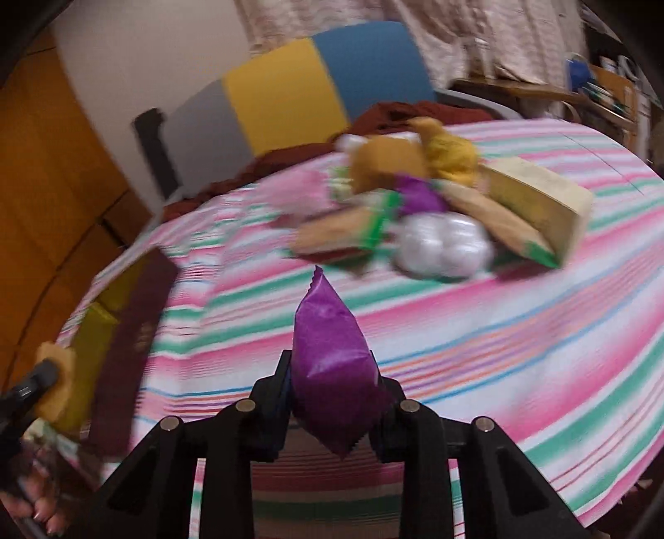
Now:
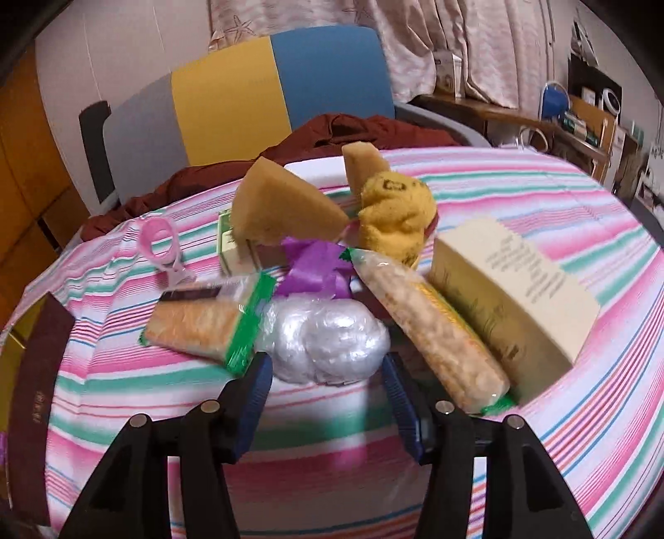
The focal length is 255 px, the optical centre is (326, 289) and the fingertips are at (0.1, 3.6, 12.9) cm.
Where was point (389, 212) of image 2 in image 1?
[453, 157]
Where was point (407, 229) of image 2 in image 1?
[465, 168]
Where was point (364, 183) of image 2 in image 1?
[432, 143]
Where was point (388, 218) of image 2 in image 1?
[451, 163]
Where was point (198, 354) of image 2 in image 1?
[336, 250]
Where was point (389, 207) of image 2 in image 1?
[452, 154]
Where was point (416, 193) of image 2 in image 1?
[467, 146]
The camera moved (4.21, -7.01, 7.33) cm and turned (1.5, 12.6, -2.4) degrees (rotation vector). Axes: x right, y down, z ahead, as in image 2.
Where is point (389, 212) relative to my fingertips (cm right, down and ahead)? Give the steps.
Match in image 1: (453, 157)
Lens distortion: too large to triangulate
Estimated depth ≈ 14.9 cm
Right of the camera ≈ 3.9 cm
Down from the camera ≈ -4.8 cm
From the fingertips = (right, down, depth) − fingertips = (3.9, -4.8, 14.9) − (0.1, 3.6, 12.9) = (3.8, -8.4, 2.0) cm
Would closing now pinch that exact spot? no
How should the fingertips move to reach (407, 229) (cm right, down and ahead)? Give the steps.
Match in image 1: (465, 168)
Lens distortion: too large to triangulate
Estimated depth ≈ 15.6 cm
Right of the camera ≈ 5.3 cm
Down from the camera ≈ -3.9 cm
From the fingertips = (right, down, depth) − fingertips = (5.3, -3.9, 15.6) − (0.1, 3.6, 12.9) = (5.2, -7.5, 2.7) cm
Would closing now pinch that exact spot? no
